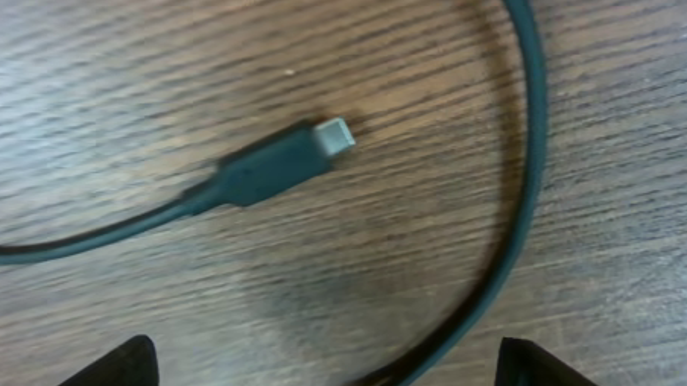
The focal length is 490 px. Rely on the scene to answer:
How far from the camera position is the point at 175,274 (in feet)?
0.397

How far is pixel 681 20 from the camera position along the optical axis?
102 mm

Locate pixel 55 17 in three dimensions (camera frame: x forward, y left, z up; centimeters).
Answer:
(10.6, 6.4, 3.9)

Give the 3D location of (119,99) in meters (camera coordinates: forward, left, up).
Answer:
(0.110, 0.051, 0.021)

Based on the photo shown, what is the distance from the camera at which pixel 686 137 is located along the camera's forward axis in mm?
108

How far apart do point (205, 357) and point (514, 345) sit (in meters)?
0.076

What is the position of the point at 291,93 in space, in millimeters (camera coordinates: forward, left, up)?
(109, 12, 22)

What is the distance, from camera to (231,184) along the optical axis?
11.0cm

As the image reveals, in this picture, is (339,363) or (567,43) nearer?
(567,43)

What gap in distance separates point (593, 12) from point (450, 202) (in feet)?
0.163

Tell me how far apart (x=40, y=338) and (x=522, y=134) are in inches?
5.14

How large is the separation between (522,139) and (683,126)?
0.114 ft

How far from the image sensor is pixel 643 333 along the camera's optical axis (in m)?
0.121

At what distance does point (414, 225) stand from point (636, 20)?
0.209 feet

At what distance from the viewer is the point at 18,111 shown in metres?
0.112

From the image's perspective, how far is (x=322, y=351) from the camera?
125 millimetres

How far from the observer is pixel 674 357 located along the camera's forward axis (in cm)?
12.2

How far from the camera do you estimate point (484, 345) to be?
0.404 feet

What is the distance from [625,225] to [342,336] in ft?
0.235
